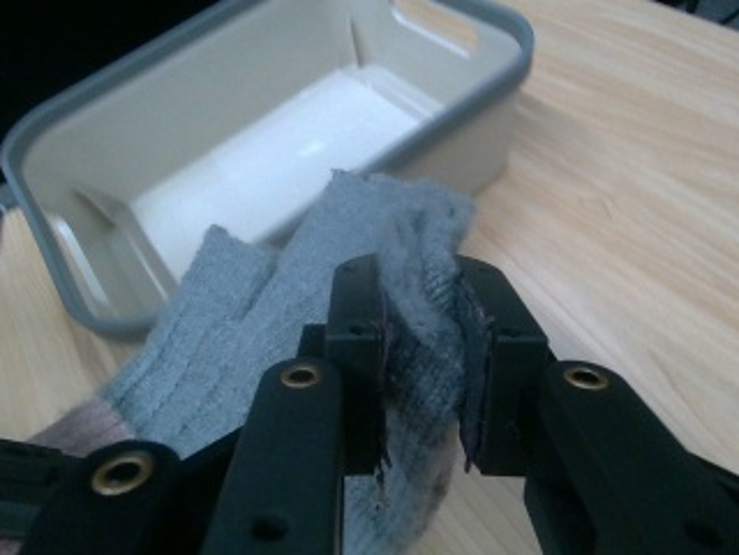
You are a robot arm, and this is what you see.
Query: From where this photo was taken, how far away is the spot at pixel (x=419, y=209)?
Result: Approximately 122 mm.
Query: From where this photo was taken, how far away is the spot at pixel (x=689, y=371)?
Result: Approximately 241 mm.
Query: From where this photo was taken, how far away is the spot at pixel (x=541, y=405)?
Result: Approximately 70 mm.
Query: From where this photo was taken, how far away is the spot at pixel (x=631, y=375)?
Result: Approximately 245 mm.
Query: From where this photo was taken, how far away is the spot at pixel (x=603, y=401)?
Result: Approximately 66 mm.
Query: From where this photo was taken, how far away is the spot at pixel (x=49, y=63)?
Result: Approximately 1065 mm.
